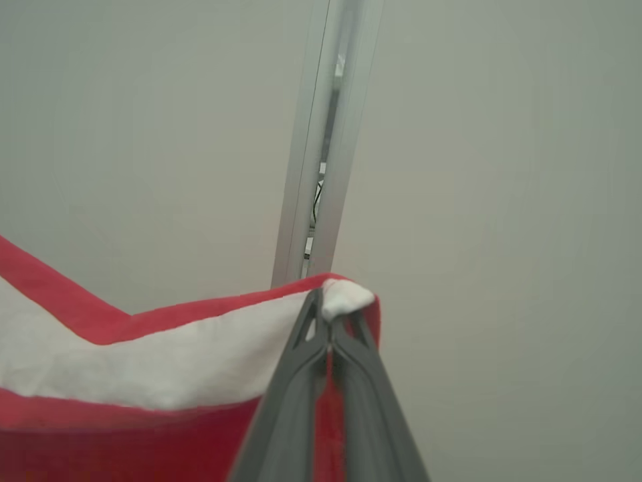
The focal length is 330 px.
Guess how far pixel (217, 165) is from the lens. ~413 mm
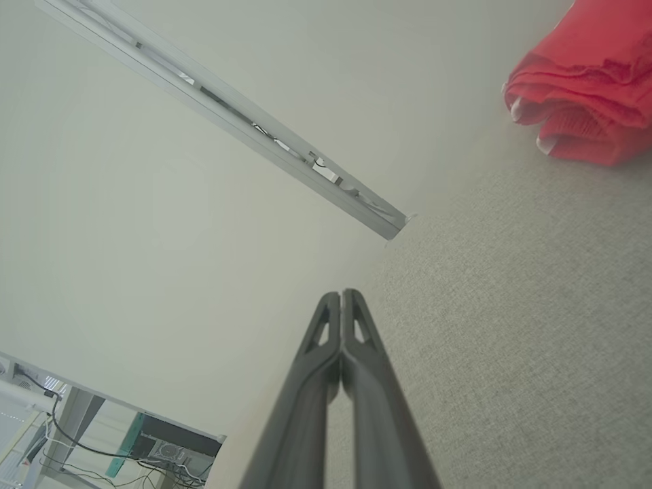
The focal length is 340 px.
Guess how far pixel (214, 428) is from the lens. ~1100 mm
